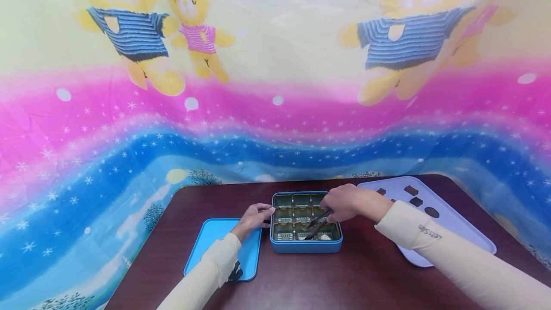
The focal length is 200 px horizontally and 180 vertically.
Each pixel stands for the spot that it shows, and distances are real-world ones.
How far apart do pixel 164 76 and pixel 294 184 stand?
0.581 metres

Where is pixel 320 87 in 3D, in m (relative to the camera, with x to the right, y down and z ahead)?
(0.109, -0.169, 0.459)

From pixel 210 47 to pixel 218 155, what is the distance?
34.8 cm

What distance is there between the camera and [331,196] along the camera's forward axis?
43.9 centimetres

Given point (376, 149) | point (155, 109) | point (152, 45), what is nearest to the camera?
point (152, 45)

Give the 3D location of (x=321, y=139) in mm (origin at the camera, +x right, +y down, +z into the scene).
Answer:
(140, -51, 582)

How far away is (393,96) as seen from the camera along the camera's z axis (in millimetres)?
477

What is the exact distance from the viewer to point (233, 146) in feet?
2.234

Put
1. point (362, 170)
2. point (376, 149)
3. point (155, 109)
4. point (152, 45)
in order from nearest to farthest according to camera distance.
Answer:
1. point (152, 45)
2. point (155, 109)
3. point (376, 149)
4. point (362, 170)

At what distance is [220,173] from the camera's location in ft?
2.425

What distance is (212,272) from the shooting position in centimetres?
40.1

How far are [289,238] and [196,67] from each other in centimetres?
56.8

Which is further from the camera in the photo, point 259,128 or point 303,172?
point 303,172

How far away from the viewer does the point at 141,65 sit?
1.566 ft

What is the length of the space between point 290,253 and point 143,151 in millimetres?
557

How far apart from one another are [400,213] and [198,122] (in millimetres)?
543

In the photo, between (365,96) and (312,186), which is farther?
(312,186)

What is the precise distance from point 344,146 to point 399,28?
0.324m

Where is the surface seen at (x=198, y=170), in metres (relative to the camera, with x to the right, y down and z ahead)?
(-0.280, 0.064, 0.771)

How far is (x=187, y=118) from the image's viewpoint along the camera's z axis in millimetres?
573

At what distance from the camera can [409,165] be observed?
0.720 metres

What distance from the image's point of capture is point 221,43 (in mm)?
435

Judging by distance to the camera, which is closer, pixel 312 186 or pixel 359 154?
pixel 359 154
